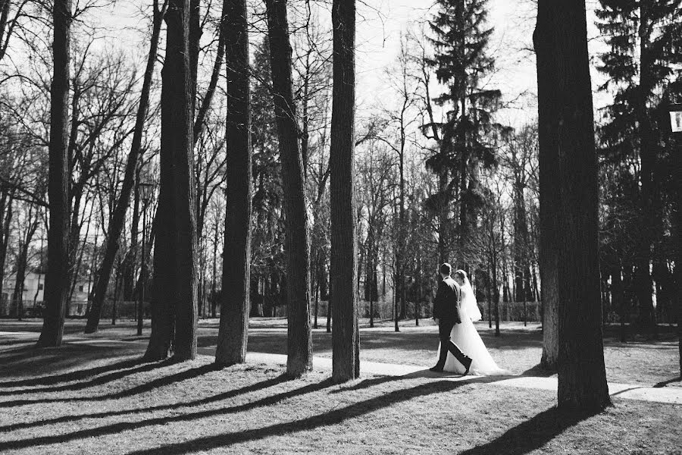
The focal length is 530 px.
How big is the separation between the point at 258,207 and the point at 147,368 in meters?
25.3

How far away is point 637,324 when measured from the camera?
894 inches

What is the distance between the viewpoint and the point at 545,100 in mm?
10477

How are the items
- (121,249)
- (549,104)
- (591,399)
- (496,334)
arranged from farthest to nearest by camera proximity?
(121,249)
(496,334)
(549,104)
(591,399)

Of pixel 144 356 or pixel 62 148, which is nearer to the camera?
pixel 144 356

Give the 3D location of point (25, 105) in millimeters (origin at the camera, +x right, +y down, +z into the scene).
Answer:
(-11523, -4440, 19391)

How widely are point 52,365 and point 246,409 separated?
6600 millimetres

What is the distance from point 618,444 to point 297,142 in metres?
6.50

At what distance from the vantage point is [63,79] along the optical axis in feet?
47.7

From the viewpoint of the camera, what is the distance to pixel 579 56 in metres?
6.50

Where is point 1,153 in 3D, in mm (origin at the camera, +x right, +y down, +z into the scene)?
(-10618, -2308, 16594)

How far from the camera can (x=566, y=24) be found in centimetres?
658

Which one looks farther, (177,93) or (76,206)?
(76,206)

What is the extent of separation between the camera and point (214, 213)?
48.4m

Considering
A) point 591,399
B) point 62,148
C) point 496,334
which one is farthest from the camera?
point 496,334

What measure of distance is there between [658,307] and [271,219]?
2440 centimetres

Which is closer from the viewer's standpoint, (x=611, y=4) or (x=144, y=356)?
(x=144, y=356)

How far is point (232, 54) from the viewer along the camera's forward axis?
426 inches

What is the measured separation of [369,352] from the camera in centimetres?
1427

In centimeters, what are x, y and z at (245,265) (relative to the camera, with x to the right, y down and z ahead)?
(-184, 74, 1027)

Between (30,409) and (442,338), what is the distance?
677 centimetres

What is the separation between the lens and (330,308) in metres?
24.5

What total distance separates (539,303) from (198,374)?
102ft
